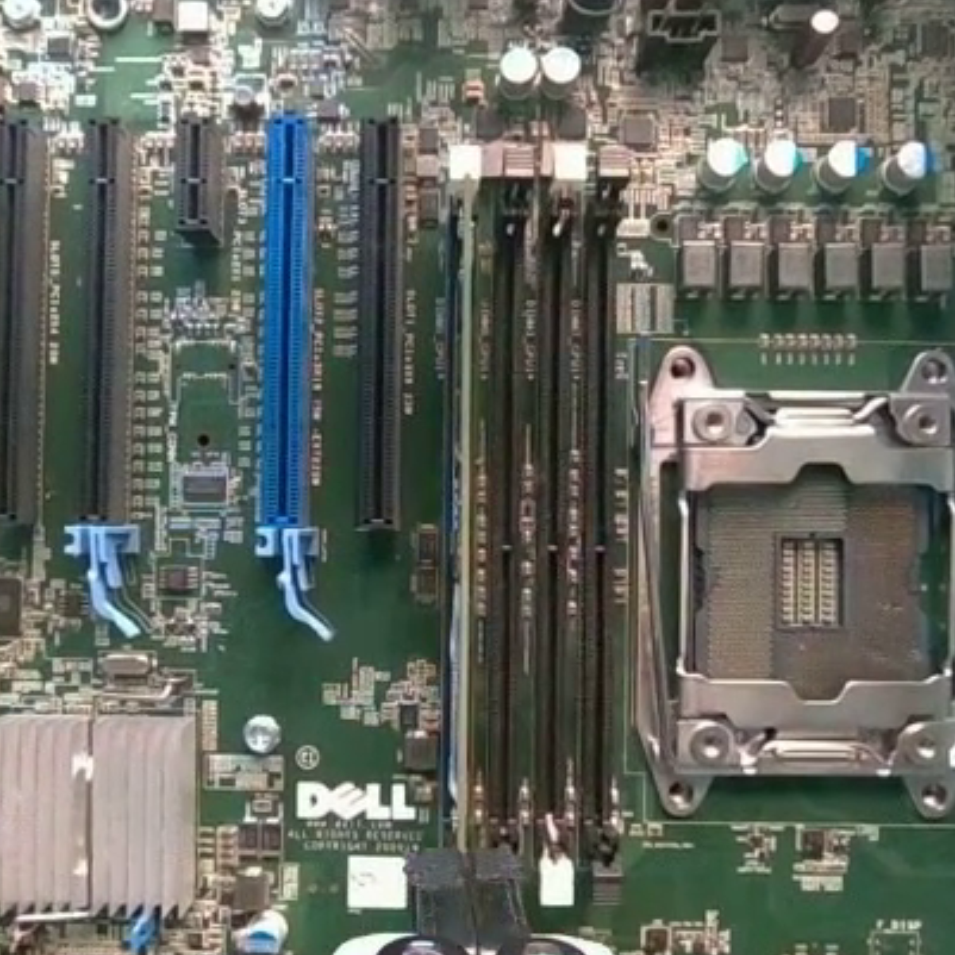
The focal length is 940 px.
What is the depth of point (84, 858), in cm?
20.6
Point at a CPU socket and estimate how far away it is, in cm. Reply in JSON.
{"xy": [820, 637], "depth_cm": 20.8}
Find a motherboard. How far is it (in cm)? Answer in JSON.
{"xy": [551, 403], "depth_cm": 21.2}
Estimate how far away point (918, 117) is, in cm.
21.3
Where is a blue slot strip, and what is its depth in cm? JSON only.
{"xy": [286, 539], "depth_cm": 19.8}
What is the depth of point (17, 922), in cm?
20.7
